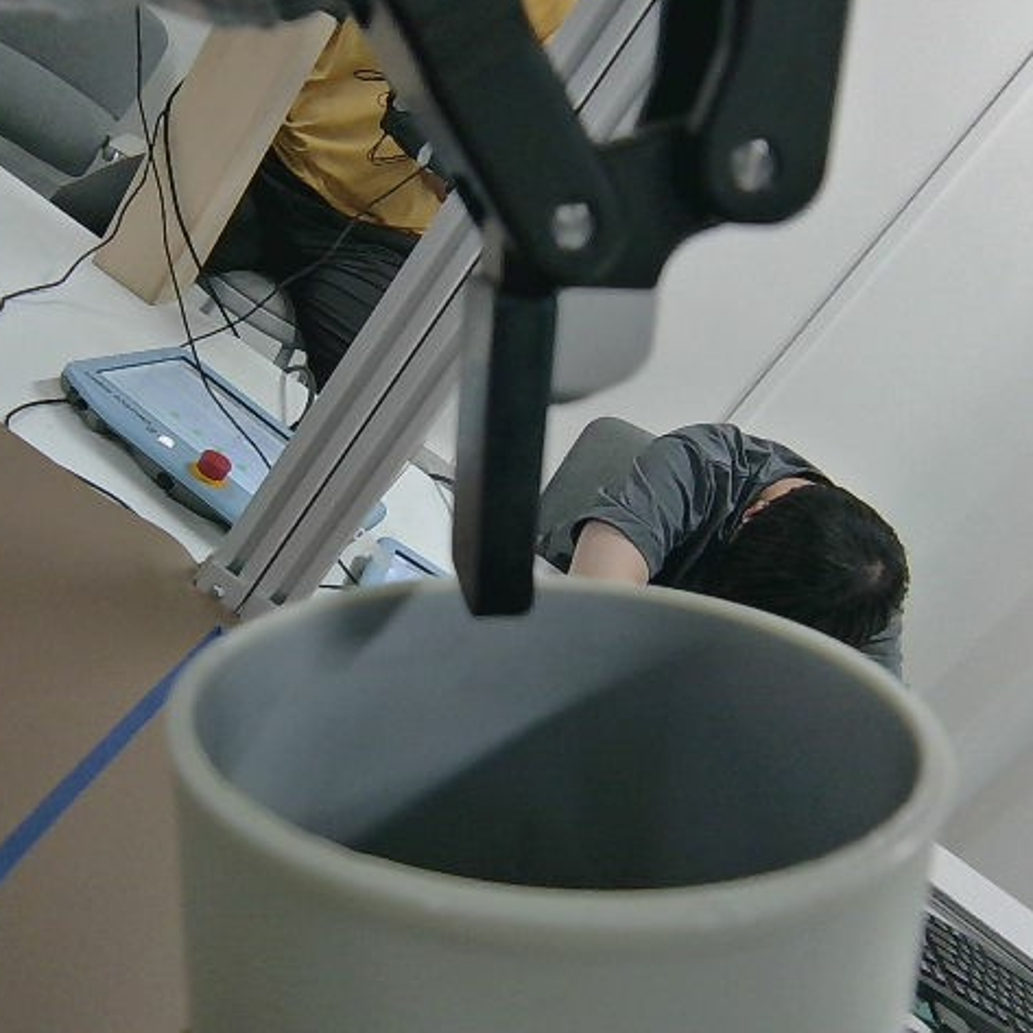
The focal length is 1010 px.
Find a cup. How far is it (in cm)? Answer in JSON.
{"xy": [610, 809], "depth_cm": 15.0}
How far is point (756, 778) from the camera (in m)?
0.135
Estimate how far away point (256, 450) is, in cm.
101.0
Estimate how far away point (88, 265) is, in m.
1.226
